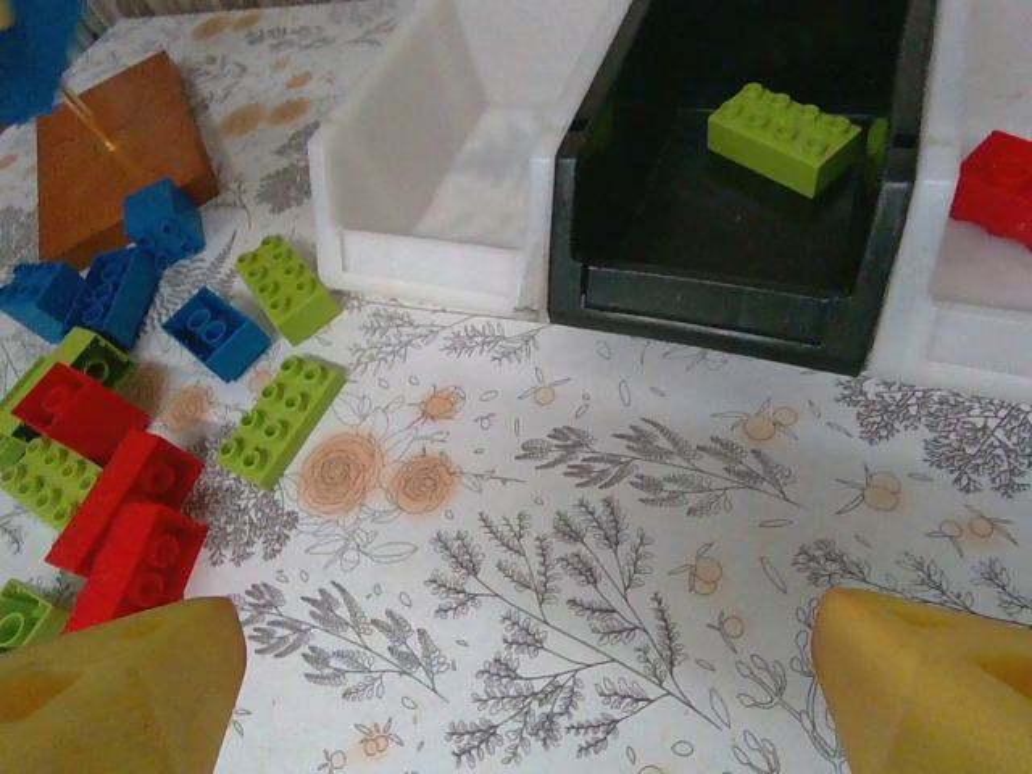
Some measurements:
1. If this photo were cut into a left photo and a right photo, which one, left or right, would the black container seen at (679, 245) mostly fit into?
Options: left | right
right
2. If the goal is to get the black container seen at (679, 245) farther from the photo's vertical midline, should I tap its left or right side?
Options: left | right
left
3. Going to the lime brick seen at (800, 145) after the blue brick seen at (210, 326), would the gripper head right or left?
Options: left | right
right
